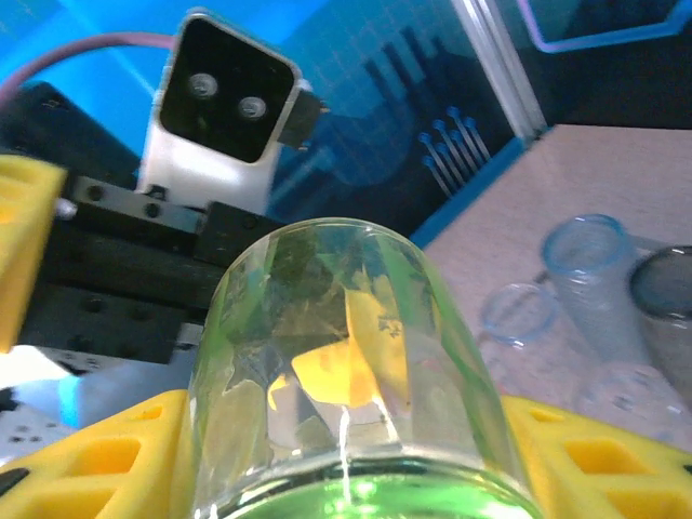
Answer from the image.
Q1. In three-dimensional space, how far apart are point (254,72) and point (627,39) in millimetres? Just the number.
A1. 635

Q2. Checking: how far is point (627,39) from my camera right now in millimetres? Just the number.
A2. 569

Q3. Check whether the distance from the camera to point (588,479) is below 37 mm.
A3. No

Q4. How far do you reckon point (76,154) is from point (634,340) in millimetres? Just the number.
A4. 396

Q5. checking depth order, point (76,154) or point (254,72) nearer the camera?
A5. point (254,72)

Q6. Given point (429,61) and point (254,127), return the one closer to the camera.
A6. point (254,127)

Q7. Point (429,61) from point (254,127), distance in millimetres? Just the number.
A7. 671

Q8. Need depth of point (634,340) from the camera. In millimetres, please. Just the number.
A8. 330

